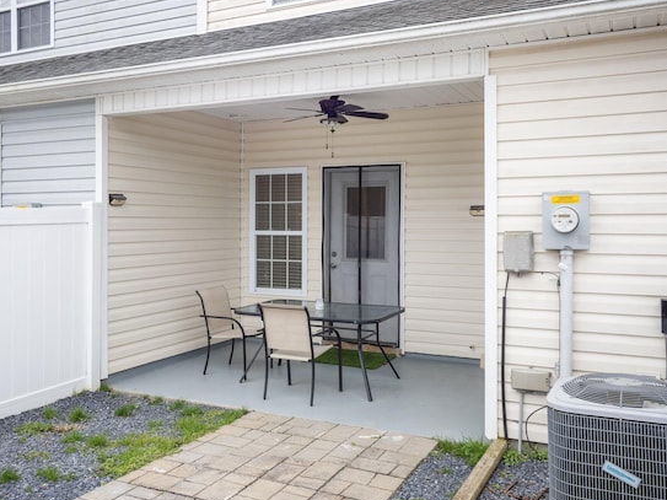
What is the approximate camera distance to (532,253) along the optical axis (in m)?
3.89

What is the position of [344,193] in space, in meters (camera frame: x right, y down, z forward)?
(0.13, -0.69, 7.20)

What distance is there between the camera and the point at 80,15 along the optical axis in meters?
6.36

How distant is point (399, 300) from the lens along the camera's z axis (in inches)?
269

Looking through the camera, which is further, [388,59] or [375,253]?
[375,253]

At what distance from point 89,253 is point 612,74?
14.7ft

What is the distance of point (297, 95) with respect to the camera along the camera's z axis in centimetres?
461

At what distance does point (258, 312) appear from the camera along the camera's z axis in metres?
5.68

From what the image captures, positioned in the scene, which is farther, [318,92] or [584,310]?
[318,92]

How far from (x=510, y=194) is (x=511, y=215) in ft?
0.46

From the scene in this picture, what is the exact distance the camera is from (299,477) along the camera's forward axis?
3534 mm

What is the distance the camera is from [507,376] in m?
3.99

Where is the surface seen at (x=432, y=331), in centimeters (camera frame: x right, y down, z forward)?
(112, 91, 667)

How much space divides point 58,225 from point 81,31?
101 inches

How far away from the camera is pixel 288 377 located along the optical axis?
571cm

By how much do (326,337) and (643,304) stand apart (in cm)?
377

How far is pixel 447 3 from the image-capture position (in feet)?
14.5

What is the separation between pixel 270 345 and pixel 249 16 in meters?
3.20

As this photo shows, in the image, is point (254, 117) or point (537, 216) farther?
point (254, 117)

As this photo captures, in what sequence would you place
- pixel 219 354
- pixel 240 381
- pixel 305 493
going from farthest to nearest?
1. pixel 219 354
2. pixel 240 381
3. pixel 305 493

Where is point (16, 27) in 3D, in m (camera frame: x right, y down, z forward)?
(-3.73, -2.62, 6.74)

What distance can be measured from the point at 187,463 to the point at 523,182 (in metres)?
2.85

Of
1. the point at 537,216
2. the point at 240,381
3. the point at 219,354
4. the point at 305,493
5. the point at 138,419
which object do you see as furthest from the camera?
the point at 219,354
